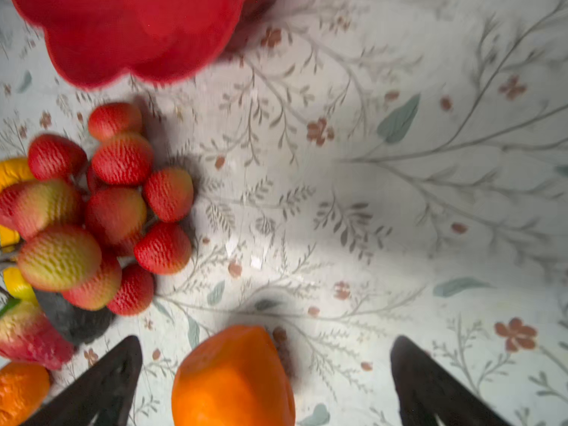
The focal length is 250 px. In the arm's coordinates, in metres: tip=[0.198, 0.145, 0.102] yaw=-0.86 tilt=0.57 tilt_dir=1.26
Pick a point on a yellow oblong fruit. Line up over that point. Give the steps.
Yellow oblong fruit: pixel (60, 257)
Going straight down, the gripper lands at: (305, 280)
Gap right in the image: about -0.115 m
Gap up in the image: about 0.025 m
Image right, in the arm's axes = (cos(yaw), sin(yaw)) = (cos(-0.86), sin(-0.86)) = (0.652, -0.758)
Image up, in the arm's axes = (-sin(yaw), cos(yaw)) = (0.758, 0.652)
Move = gap right * image right + gap up * image up = -0.115 * (0.652, -0.758) + 0.025 * (0.758, 0.652) = (-0.056, 0.103) m
New position = tip + move = (0.198, 0.145) + (-0.056, 0.103) = (0.142, 0.248) m
Distance to move = sqrt((-0.056)^2 + 0.103^2) = 0.117 m
Lined up before the move (within 0.02 m)? 0.117 >= 0.02, so no
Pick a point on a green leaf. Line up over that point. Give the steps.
Green leaf: pixel (394, 127)
Going straight down, the gripper lands at: (305, 280)
Gap right in the image: about 0.059 m
Gap up in the image: about 0.097 m
Image right, in the arm's axes = (cos(yaw), sin(yaw)) = (cos(-0.86), sin(-0.86)) = (0.652, -0.758)
Image up, in the arm's axes = (-sin(yaw), cos(yaw)) = (0.758, 0.652)
Move = gap right * image right + gap up * image up = 0.059 * (0.652, -0.758) + 0.097 * (0.758, 0.652) = (0.112, 0.019) m
New position = tip + move = (0.198, 0.145) + (0.112, 0.019) = (0.310, 0.164) m
Distance to move = sqrt(0.112^2 + 0.019^2) = 0.114 m
Lined up before the move (within 0.02 m)? 0.114 >= 0.02, so no
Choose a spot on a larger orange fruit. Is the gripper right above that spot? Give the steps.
Larger orange fruit: pixel (233, 399)
Going straight down, the gripper lands at: (305, 280)
Gap right in the image: about -0.030 m
Gap up in the image: about -0.047 m
Image right, in the arm's axes = (cos(yaw), sin(yaw)) = (cos(-0.86), sin(-0.86)) = (0.652, -0.758)
Image up, in the arm's axes = (-sin(yaw), cos(yaw)) = (0.758, 0.652)
Move = gap right * image right + gap up * image up = -0.030 * (0.652, -0.758) + (-0.047) * (0.758, 0.652) = (-0.055, -0.008) m
New position = tip + move = (0.198, 0.145) + (-0.055, -0.008) = (0.143, 0.137) m
Distance to move = sqrt((-0.055)^2 + (-0.008)^2) = 0.056 m
Lined up (within 0.02 m)? 0.056 >= 0.02, so no
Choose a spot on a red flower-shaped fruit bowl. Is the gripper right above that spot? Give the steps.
Red flower-shaped fruit bowl: pixel (148, 31)
Going straight down, the gripper lands at: (305, 280)
Gap right in the image: about -0.132 m
Gap up in the image: about 0.190 m
Image right, in the arm's axes = (cos(yaw), sin(yaw)) = (cos(-0.86), sin(-0.86)) = (0.652, -0.758)
Image up, in the arm's axes = (-sin(yaw), cos(yaw)) = (0.758, 0.652)
Move = gap right * image right + gap up * image up = -0.132 * (0.652, -0.758) + 0.190 * (0.758, 0.652) = (0.058, 0.224) m
New position = tip + move = (0.198, 0.145) + (0.058, 0.224) = (0.256, 0.369) m
Distance to move = sqrt(0.058^2 + 0.224^2) = 0.231 m
Lined up (within 0.02 m)? 0.231 >= 0.02, so no
